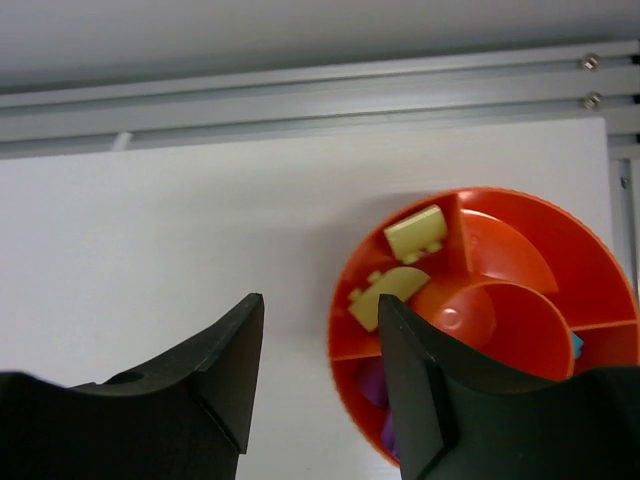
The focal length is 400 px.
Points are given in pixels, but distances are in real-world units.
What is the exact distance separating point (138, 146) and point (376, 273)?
231mm

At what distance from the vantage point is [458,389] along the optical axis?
0.198 feet

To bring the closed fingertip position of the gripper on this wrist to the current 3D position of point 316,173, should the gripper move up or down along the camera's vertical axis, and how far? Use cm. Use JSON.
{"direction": "up", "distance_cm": 7.4}

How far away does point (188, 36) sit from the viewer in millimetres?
281

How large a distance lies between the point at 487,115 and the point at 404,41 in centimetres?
8.6

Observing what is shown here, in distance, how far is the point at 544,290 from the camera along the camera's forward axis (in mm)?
238

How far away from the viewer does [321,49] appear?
308mm

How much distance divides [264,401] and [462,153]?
232mm

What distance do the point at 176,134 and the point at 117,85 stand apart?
66mm

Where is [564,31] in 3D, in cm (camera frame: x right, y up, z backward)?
(18.2, 16.4, -29.8)

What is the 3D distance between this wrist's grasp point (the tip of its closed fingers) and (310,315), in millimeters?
144

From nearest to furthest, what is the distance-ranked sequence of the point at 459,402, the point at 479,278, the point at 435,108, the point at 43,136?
the point at 459,402 < the point at 479,278 < the point at 435,108 < the point at 43,136

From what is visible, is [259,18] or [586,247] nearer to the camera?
[586,247]

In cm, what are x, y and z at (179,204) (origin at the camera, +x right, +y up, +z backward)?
(-11.3, 3.1, -30.0)

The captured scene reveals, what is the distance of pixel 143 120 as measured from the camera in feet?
1.061

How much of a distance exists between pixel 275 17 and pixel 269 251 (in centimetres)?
16.2

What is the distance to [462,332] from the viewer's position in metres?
0.249

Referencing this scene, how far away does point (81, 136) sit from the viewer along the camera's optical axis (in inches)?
12.97

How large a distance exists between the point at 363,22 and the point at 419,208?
159mm

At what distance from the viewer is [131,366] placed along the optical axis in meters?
0.300

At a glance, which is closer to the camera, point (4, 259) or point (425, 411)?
point (425, 411)

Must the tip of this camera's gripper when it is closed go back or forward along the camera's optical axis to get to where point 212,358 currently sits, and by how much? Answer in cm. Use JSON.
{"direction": "back", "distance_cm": 6.4}

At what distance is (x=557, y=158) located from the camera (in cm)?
27.8

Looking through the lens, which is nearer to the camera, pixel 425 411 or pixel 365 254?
pixel 425 411

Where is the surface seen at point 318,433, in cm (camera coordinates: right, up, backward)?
(-0.6, -13.8, -28.7)

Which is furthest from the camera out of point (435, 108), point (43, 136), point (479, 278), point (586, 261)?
point (43, 136)

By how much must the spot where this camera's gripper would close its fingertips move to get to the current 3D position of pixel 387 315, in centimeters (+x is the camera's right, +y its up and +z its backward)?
(2.2, -0.1, 2.4)
